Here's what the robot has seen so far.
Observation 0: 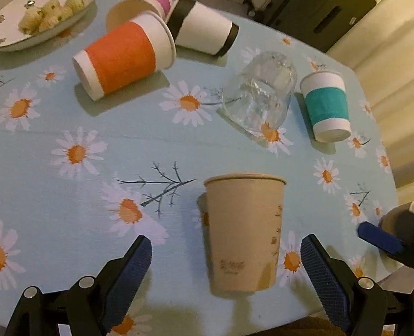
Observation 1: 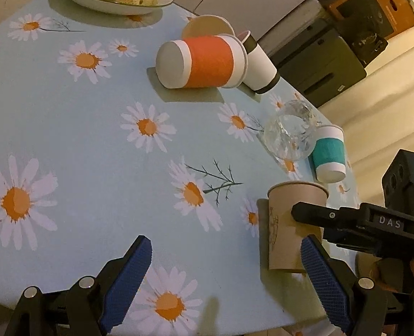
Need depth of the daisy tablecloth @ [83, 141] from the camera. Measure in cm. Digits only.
16.0
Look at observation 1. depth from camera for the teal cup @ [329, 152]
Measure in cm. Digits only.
34.4
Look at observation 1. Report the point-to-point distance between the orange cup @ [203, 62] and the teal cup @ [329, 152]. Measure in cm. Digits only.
26.5
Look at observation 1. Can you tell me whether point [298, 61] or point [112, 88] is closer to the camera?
point [112, 88]
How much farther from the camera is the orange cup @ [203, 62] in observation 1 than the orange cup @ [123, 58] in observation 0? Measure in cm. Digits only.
3.6
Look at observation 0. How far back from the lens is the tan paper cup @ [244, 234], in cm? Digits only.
15.0
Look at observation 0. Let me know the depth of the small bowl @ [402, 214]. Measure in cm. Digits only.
23.9
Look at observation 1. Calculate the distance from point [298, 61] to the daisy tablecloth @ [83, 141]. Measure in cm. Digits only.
125.8
